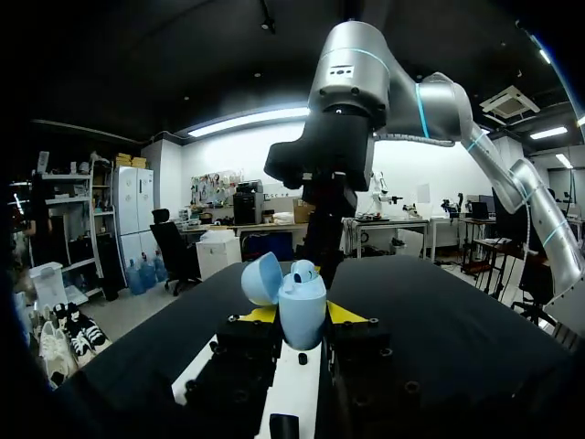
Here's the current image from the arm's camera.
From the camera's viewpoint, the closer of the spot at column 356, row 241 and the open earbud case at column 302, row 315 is the open earbud case at column 302, row 315.
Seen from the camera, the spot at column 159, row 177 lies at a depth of two hundred sixty-eight centimetres.
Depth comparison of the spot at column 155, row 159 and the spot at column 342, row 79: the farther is the spot at column 155, row 159.
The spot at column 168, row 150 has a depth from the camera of two hundred eighty-three centimetres.
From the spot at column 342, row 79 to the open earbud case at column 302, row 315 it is twenty-one centimetres.
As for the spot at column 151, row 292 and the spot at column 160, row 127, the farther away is the spot at column 160, row 127.
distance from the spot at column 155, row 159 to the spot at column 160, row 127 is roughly seventy-one centimetres
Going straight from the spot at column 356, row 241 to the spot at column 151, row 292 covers two hundred ninety-three centimetres.
